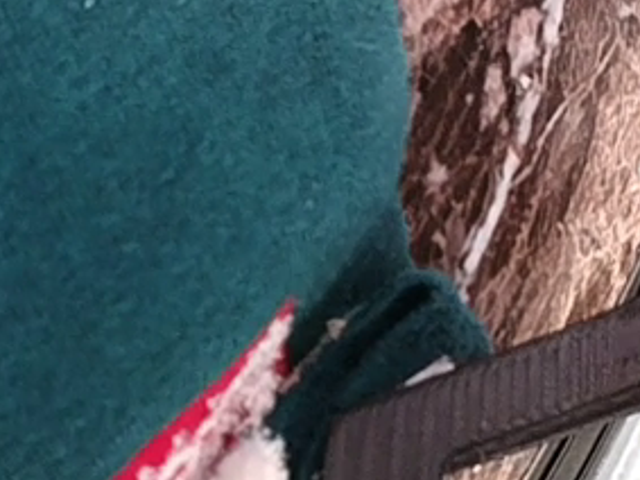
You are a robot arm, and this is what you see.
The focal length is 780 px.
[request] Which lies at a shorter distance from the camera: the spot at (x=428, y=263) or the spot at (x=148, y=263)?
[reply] The spot at (x=148, y=263).
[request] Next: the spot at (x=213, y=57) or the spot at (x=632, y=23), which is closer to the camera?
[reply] The spot at (x=213, y=57).
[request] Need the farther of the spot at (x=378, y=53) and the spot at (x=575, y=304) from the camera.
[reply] The spot at (x=575, y=304).
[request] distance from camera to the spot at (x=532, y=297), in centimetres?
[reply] Roughly 16.2 cm.
